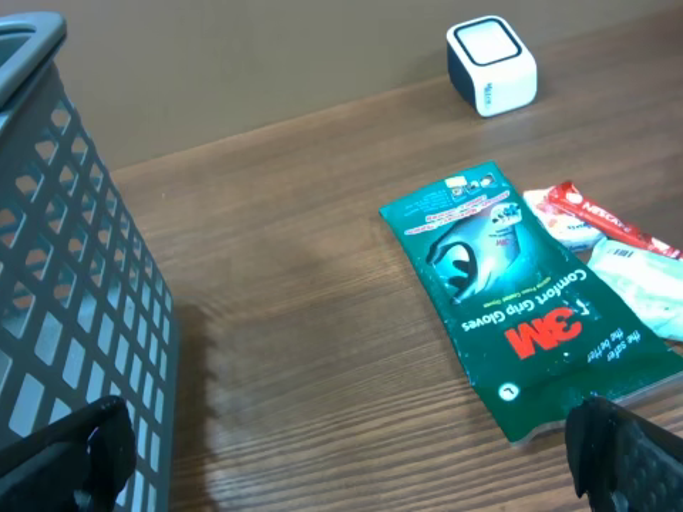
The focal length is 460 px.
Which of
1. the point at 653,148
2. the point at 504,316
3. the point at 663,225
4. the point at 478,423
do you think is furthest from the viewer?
the point at 653,148

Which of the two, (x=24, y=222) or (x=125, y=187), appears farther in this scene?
(x=125, y=187)

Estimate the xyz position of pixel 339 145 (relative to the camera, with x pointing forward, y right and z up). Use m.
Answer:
(0.638, -0.002, 0.152)

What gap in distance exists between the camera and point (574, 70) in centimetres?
65.6

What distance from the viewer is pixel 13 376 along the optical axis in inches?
7.84

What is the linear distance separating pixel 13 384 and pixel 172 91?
555 millimetres

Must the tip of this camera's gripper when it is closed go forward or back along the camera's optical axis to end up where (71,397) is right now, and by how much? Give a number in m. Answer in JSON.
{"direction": "forward", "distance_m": 0.142}

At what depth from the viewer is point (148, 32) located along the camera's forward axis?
604mm

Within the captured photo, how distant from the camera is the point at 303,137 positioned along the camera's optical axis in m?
0.671

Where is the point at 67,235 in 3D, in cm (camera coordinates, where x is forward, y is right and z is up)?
(27.1, -15.8, 1.2)

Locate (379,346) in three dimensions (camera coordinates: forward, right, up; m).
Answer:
(0.403, 0.033, -0.079)

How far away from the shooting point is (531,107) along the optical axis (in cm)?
61.2

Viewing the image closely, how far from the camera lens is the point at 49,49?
0.267 m

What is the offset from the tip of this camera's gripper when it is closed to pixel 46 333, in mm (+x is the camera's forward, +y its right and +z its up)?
(134, -147, -4)

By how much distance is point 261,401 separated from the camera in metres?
0.390

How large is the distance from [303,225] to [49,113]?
11.57 inches

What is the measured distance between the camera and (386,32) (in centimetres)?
66.3

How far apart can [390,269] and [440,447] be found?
0.182 meters

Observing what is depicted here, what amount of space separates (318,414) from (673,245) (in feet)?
1.170

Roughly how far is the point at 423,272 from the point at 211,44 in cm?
44.1

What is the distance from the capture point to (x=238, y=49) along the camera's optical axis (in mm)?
640

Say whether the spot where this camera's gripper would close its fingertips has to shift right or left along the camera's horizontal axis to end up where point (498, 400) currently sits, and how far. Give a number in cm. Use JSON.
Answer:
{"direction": "right", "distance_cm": 11.4}

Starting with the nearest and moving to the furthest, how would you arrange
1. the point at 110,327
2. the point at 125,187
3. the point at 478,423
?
the point at 110,327, the point at 478,423, the point at 125,187

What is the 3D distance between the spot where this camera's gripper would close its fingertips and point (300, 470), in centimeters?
28.1

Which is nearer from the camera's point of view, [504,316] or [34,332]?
[34,332]

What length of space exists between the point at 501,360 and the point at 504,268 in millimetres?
94
